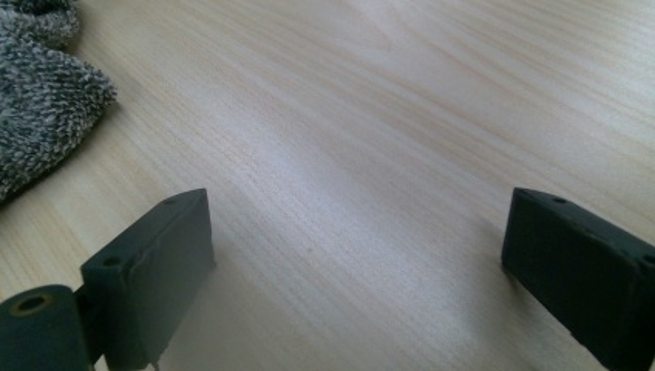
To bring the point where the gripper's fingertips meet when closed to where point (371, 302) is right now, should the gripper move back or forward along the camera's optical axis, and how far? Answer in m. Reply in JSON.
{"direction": "back", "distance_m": 0.018}

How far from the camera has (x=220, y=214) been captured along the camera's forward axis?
107mm

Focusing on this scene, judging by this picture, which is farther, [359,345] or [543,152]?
[543,152]

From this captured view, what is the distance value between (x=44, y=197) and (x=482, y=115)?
155 mm

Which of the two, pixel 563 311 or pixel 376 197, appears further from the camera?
pixel 376 197

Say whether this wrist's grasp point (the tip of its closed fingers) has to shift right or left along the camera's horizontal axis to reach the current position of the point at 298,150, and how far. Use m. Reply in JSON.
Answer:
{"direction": "left", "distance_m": 0.019}

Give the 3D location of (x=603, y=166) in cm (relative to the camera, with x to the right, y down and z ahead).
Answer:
(9.4, -0.6, 11.3)

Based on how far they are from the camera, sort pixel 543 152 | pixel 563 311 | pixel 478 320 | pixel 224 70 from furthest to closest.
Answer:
1. pixel 224 70
2. pixel 543 152
3. pixel 478 320
4. pixel 563 311

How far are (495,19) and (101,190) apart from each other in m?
0.17

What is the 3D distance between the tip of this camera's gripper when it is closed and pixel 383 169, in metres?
0.02

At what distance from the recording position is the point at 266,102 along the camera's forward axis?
0.13 metres

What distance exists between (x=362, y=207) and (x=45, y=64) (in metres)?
0.12

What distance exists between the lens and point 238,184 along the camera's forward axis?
0.11 meters

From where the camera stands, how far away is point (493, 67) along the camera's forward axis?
0.14 metres

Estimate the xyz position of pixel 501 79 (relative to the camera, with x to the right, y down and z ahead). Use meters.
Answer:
(0.069, -0.042, 0.132)

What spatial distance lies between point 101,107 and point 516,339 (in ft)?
0.50

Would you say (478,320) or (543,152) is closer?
(478,320)

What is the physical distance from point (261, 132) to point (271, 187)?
2.3 cm

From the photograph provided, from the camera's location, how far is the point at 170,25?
0.492 ft

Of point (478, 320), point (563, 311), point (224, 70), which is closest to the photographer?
point (563, 311)

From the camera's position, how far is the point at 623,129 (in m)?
0.12

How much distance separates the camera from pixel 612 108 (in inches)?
4.89

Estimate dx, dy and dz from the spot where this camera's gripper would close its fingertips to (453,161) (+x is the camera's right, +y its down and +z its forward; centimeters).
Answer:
(3.4, -1.5, 0.2)

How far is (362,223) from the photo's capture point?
0.10 m

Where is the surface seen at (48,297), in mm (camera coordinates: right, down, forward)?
(-41, 17, 49)

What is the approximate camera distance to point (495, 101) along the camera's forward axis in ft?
0.42

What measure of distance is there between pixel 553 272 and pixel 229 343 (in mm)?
81
